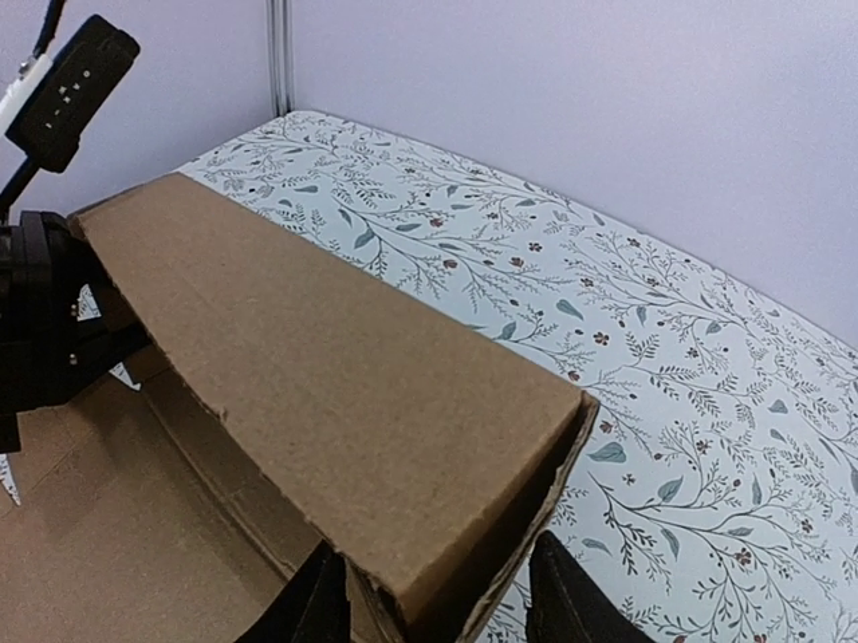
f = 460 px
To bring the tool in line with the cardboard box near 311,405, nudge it left.
